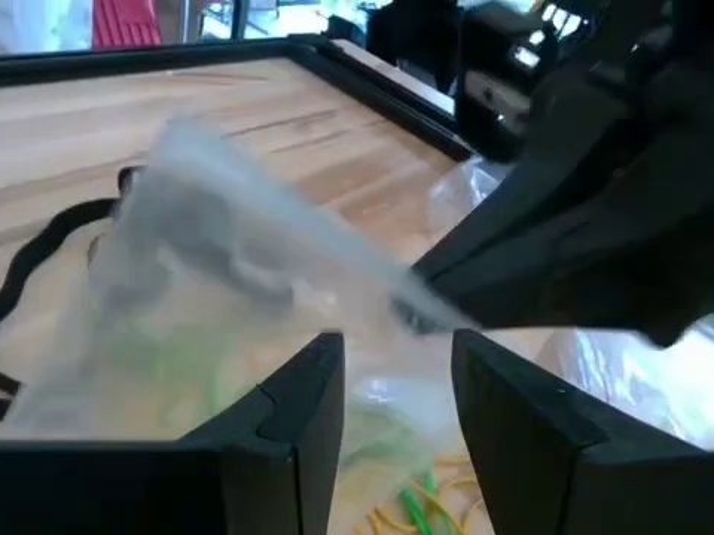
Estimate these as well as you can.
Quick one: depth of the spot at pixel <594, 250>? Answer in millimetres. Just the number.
117
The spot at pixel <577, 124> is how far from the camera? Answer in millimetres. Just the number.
134
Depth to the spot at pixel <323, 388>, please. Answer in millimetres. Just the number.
76
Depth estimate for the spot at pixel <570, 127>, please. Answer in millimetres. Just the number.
135
